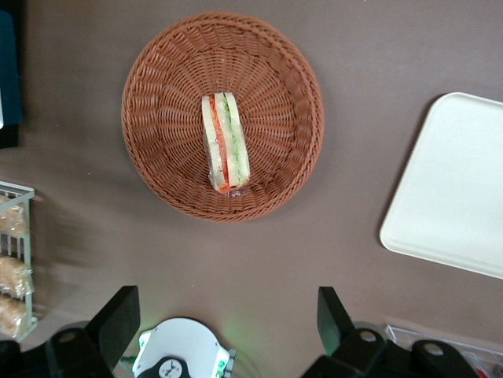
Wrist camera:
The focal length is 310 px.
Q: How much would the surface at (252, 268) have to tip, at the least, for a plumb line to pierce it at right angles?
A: about 0°
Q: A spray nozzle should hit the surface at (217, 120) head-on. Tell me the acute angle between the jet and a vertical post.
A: about 44°
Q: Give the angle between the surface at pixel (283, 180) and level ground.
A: about 62°
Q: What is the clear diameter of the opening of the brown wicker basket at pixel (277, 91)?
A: about 27.5cm
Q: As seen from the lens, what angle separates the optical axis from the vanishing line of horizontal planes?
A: about 72°
